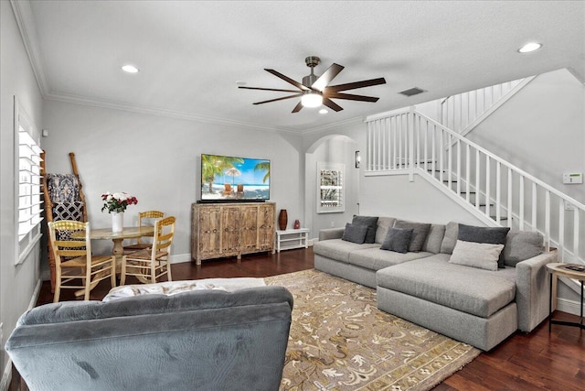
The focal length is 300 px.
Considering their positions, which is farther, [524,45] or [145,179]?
[145,179]

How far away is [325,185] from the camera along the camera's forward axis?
7559 mm

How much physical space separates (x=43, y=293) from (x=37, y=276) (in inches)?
8.9

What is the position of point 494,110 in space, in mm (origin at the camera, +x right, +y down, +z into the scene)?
(3036, -1275, 4523)

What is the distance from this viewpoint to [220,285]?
185 centimetres

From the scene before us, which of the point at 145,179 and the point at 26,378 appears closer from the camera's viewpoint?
the point at 26,378

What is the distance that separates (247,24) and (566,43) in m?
2.93

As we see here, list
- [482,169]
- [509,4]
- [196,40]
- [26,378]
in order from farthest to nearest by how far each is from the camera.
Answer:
[482,169]
[196,40]
[509,4]
[26,378]

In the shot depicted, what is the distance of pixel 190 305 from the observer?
120 centimetres

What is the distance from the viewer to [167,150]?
5.34 metres

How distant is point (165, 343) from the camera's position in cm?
110

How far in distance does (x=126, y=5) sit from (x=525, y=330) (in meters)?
4.34

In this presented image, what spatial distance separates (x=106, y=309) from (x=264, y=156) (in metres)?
5.54

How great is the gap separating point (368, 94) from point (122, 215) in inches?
151

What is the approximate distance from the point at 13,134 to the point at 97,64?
1.41 meters

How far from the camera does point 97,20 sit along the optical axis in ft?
8.13

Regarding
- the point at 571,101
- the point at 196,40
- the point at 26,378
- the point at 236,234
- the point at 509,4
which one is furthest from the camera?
the point at 236,234

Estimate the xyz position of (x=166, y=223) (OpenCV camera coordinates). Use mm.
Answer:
(-1662, 375, 3988)

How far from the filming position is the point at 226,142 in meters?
6.00

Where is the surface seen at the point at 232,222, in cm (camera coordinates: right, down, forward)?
(-112, 51, 563)

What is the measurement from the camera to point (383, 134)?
5289 millimetres

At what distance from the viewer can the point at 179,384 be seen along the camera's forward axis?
3.81 feet
